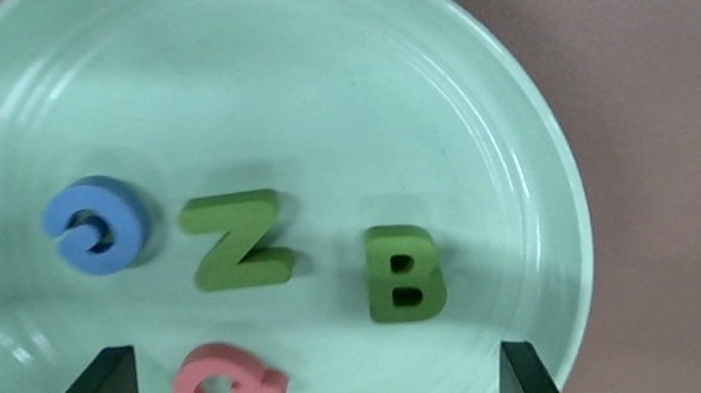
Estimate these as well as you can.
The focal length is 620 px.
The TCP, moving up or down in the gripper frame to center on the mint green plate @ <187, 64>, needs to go 7.7 cm up.
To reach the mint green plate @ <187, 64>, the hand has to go left.
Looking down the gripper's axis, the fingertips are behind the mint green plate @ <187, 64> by 2.7 cm.
